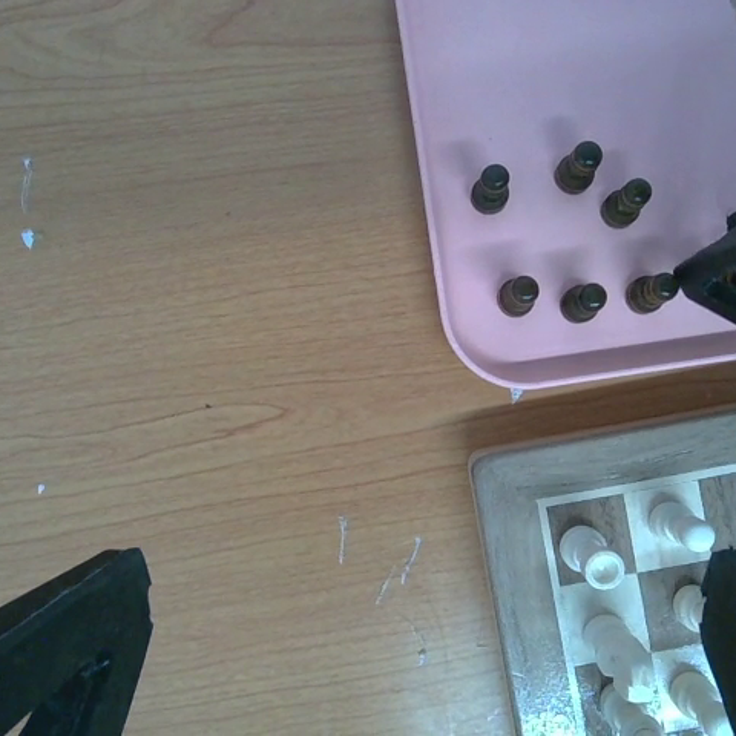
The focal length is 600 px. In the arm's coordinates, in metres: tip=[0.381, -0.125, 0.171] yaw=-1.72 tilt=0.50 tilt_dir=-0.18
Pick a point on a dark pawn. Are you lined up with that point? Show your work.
Dark pawn: at (491, 192)
Going straight down, the gripper lands at: (420, 477)
Gap right in the picture ≈ 0.026 m
Gap up in the picture ≈ 0.113 m
Picture right, in the arm's axes = (cos(yaw), sin(yaw)) = (cos(-1.72), sin(-1.72)) = (-0.149, -0.989)
Picture up, in the arm's axes = (-sin(yaw), cos(yaw)) = (0.989, -0.149)
Move = gap right × picture right + gap up × picture up = 0.026 × (-0.149, -0.989) + 0.113 × (0.989, -0.149) = (0.108, -0.043) m
Goal = tip + move = (0.381, -0.125) + (0.108, -0.043) = (0.489, -0.168) m
Distance to move = √(0.108² + (-0.043)²) = 0.116 m
Lined up (within 0.02 m)? 0.116 ≥ 0.02, so no
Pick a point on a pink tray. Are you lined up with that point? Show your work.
Pink tray: at (692, 106)
Going straight down, the gripper lands at: (420, 477)
Gap right in the picture ≈ 0.117 m
Gap up in the picture ≈ 0.159 m
Picture right, in the arm's axes = (cos(yaw), sin(yaw)) = (cos(-1.72), sin(-1.72)) = (-0.149, -0.989)
Picture up, in the arm's axes = (-sin(yaw), cos(yaw)) = (0.989, -0.149)
Move = gap right × picture right + gap up × picture up = 0.117 × (-0.149, -0.989) + 0.159 × (0.989, -0.149) = (0.140, -0.139) m
Goal = tip + move = (0.381, -0.125) + (0.140, -0.139) = (0.521, -0.264) m
Distance to move = √(0.140² + (-0.139)²) = 0.197 m
Lined up (within 0.02 m)? 0.197 ≥ 0.02, so no
